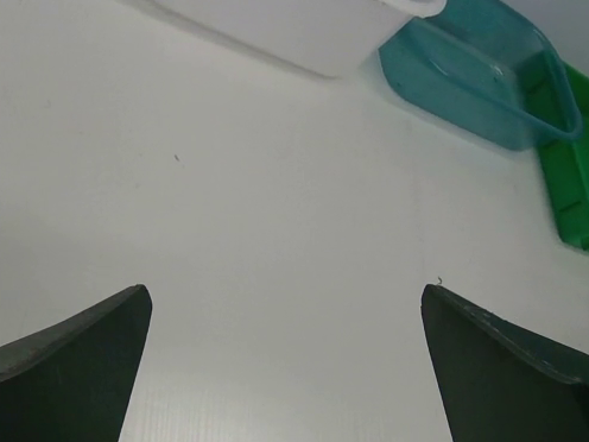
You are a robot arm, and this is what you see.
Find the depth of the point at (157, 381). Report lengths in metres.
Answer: Along the camera's viewing axis, the point at (157, 381) is 0.342 m out.
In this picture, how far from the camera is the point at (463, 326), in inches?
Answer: Looking through the camera, the point at (463, 326) is about 4.4 in away.
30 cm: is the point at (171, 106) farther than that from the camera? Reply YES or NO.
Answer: YES.
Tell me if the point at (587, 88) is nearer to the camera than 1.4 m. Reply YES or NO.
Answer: YES.
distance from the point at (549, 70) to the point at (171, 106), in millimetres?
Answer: The point at (549, 70) and the point at (171, 106) sit about 694 mm from each other.
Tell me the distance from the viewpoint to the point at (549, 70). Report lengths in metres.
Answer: The camera is separated from the point at (549, 70) by 0.826 m.
